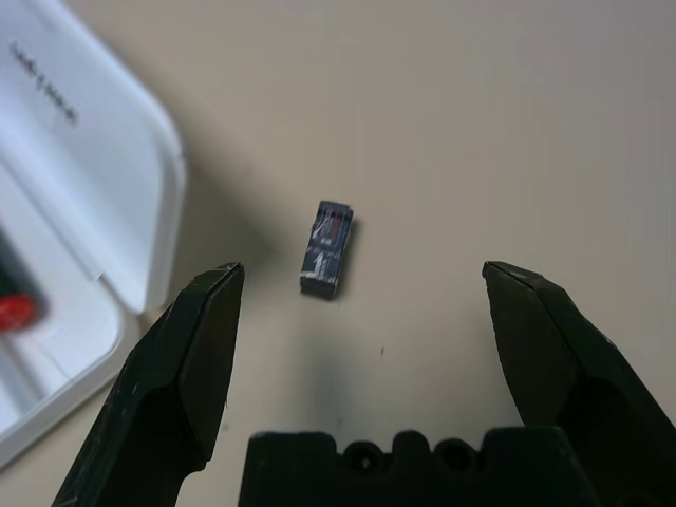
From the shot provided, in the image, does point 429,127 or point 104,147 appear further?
point 429,127

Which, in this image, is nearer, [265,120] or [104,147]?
[104,147]

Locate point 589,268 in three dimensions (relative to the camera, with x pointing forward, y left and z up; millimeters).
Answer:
(195, -122, -7)

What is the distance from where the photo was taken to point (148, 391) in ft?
0.235

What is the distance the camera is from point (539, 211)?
20.7cm

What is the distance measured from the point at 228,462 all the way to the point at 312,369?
4.6cm

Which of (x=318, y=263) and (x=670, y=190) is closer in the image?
(x=318, y=263)

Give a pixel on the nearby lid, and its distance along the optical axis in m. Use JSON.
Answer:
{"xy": [91, 128], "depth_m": 0.148}

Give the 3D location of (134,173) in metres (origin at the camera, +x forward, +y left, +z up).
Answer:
(0.134, 0.064, 0.026)

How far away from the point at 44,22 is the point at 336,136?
13.1 cm

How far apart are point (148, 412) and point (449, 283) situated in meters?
0.146

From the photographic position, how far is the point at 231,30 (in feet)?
0.835

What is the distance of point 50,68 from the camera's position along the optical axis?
0.154m

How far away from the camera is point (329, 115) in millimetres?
228

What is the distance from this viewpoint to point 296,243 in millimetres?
195

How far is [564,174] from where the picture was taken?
21.8cm

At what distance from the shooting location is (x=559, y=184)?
21.5cm

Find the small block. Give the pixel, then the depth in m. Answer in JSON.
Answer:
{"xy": [326, 249], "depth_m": 0.179}

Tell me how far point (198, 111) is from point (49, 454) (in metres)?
0.172
